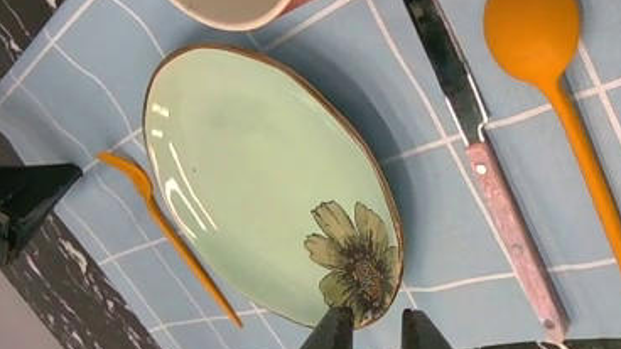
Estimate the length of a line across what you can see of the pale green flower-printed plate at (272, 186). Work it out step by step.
Actual size ≈ 19.7 cm
Opposite edges: (155, 72), (389, 306)
Size in the image = √((389 - 155)² + (306 - 72)²) = 331 px
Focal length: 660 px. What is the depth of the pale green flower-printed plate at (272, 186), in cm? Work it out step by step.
Distance from the camera = focal length · actual size / size in the image = 660 · 19.7 / 331 = 39.3 cm
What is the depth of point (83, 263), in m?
0.670
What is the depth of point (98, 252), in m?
0.632
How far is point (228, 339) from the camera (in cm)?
58.3
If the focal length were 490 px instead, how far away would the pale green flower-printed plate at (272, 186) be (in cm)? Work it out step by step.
Distance from the camera = focal length · actual size / size in the image = 490 · 19.7 / 331 = 29.2 cm
